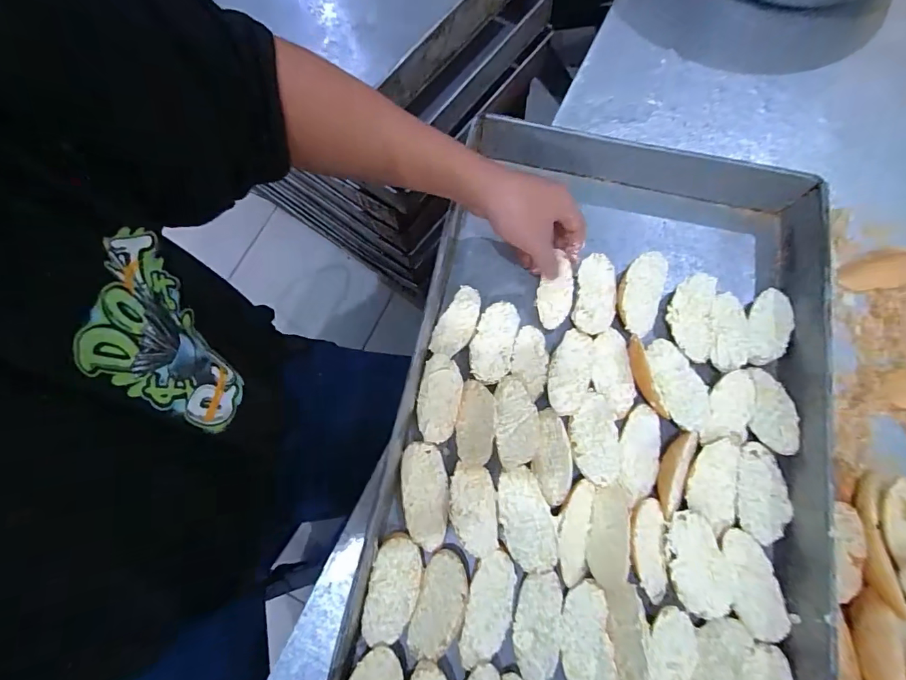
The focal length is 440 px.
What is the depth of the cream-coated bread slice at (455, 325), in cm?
44.4
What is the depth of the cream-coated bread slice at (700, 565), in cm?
37.9
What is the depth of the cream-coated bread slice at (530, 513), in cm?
38.7
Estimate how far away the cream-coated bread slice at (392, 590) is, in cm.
38.9
